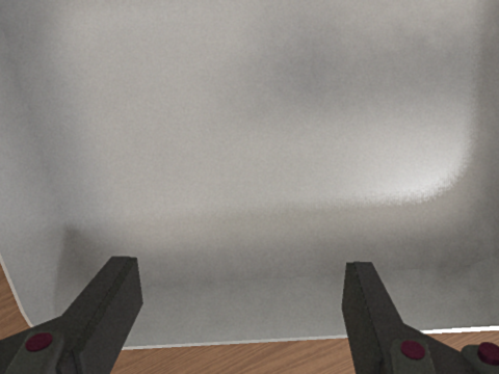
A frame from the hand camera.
Operator: My camera shows point 8,104; should I move up or down in this frame to point straight at it?
Robot: Move the hand up.
Operator: how far forward must the claw go to be level with the bin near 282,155
Robot: 0.150 metres or so.
Operator: Nearer to the end effector: point 40,129 or point 167,100?
Robot: Point 167,100 is the closer one.
Operator: Report the distance point 8,104 lies ahead of the fingertips along the gripper's heading.
Robot: Close to 0.141 metres.
Operator: how far sideways is the bin from the tool tip
Robot: Around 0.012 metres right.
Operator: How much do the fingers need to go left or right to get in line with point 8,104?
Robot: Roughly 0.147 metres left.
